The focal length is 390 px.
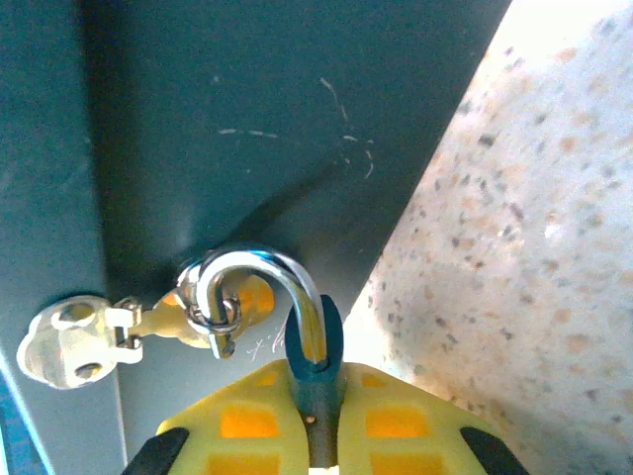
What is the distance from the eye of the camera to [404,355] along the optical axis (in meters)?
0.09

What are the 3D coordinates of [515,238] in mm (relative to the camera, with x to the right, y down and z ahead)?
(33, 0, 65)

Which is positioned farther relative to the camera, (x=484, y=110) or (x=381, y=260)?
(x=381, y=260)

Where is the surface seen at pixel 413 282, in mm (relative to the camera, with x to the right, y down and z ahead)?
(22, 9, 87)

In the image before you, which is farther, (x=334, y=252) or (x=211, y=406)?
(x=334, y=252)

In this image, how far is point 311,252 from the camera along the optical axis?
0.295 feet

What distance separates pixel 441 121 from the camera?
74 millimetres

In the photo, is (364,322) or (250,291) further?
(364,322)

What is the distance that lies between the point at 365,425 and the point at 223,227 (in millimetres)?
44

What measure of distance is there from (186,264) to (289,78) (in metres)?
0.04

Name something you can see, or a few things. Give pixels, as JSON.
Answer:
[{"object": "silver hasp", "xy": [59, 349]}, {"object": "padlock", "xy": [265, 269]}, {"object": "small wire ring", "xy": [220, 319]}]

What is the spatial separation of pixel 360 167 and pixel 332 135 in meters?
0.01

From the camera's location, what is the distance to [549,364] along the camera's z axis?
0.06 meters

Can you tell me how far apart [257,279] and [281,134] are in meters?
0.03

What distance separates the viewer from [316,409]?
0.229 ft

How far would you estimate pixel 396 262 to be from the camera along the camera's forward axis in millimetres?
92

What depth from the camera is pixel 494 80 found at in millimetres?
64

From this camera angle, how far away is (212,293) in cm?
7.4
